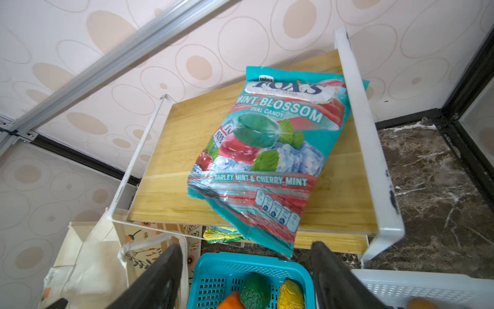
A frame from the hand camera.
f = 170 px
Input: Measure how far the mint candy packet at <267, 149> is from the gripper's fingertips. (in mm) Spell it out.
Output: seventy-four millimetres
